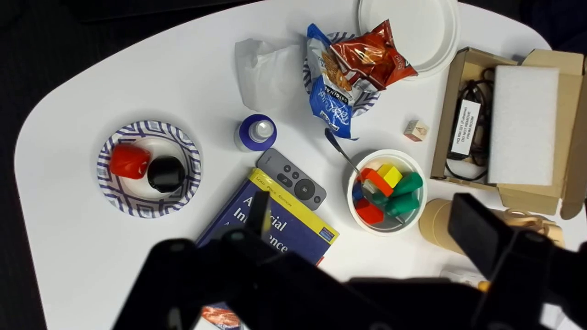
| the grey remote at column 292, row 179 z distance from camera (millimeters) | 607 |
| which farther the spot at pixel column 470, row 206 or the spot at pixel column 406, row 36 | spot at pixel column 406, row 36 |
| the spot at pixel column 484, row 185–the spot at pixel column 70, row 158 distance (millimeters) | 738 |
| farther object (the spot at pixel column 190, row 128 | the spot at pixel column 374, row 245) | spot at pixel column 374, row 245 |
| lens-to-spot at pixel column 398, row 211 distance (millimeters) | 615 |
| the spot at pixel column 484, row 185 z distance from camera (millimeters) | 662 |
